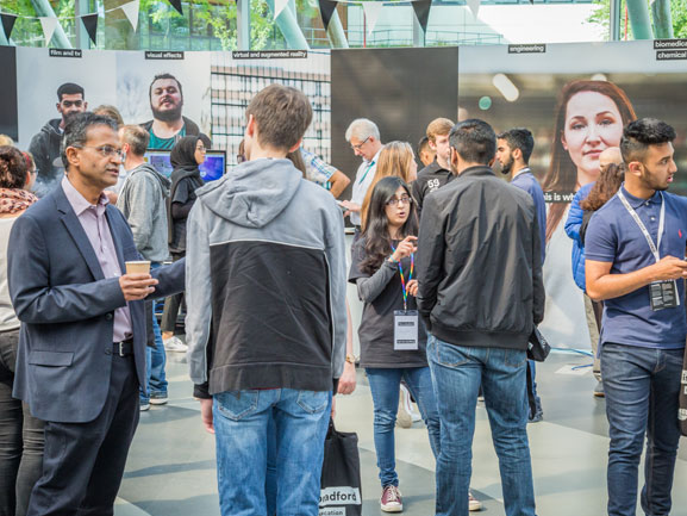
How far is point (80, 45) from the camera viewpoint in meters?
9.69

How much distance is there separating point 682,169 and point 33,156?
21.3 ft

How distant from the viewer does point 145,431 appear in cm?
543

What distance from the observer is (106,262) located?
2904 mm

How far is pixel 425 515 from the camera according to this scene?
3.94 m

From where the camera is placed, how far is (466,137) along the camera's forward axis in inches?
131

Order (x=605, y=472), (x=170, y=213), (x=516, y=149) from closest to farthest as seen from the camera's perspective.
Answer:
(x=605, y=472) < (x=516, y=149) < (x=170, y=213)

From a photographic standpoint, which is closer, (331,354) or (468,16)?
(331,354)

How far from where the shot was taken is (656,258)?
129 inches

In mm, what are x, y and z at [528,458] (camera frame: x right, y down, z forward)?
(725, 786, 3289)

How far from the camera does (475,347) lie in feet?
10.5

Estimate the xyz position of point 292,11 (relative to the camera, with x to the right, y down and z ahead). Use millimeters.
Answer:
(-555, -2673, 9094)

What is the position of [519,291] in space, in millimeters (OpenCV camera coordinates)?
(680, 129, 3223)

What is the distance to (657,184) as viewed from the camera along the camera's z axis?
3.29 m

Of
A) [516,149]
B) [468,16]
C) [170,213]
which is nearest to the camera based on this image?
[516,149]

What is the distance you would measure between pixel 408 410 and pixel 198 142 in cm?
277

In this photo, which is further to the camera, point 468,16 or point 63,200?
point 468,16

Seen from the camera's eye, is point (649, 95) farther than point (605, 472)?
Yes

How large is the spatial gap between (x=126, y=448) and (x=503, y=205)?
166cm

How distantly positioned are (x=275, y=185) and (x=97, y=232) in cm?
82

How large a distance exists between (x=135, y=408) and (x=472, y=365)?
4.16 feet

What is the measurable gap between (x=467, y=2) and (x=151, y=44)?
3.57 meters

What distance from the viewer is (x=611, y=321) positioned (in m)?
3.36
